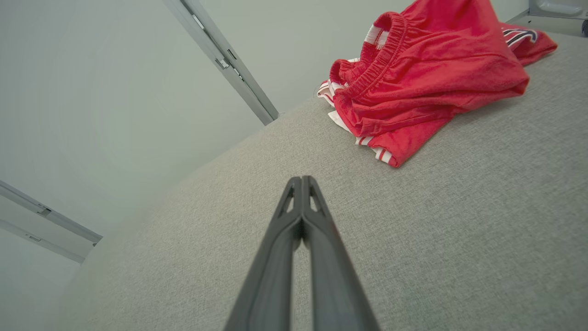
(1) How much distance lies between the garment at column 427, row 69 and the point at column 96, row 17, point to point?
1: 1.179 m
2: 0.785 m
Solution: 2: 0.785 m
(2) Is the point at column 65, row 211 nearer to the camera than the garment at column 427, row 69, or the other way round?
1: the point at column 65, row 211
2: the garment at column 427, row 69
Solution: 2: the garment at column 427, row 69
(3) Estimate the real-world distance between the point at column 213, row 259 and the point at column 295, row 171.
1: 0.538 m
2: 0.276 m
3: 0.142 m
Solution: 3: 0.142 m
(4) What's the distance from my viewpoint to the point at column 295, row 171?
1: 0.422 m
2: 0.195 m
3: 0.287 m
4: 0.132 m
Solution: 3: 0.287 m
